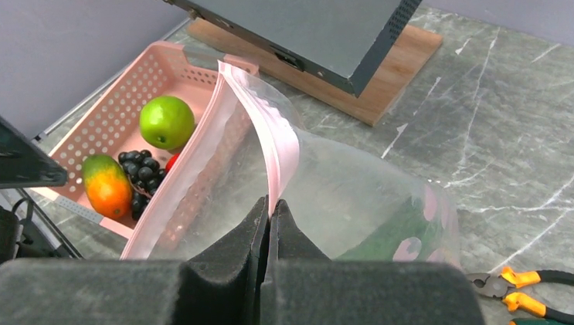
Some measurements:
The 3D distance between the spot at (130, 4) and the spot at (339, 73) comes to 58.4 cm.
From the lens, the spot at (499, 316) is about 34.9 cm away.
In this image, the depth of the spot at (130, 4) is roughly 65.8 cm.
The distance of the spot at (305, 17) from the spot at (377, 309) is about 28.4 cm.
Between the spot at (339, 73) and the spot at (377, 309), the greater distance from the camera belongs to the spot at (339, 73).
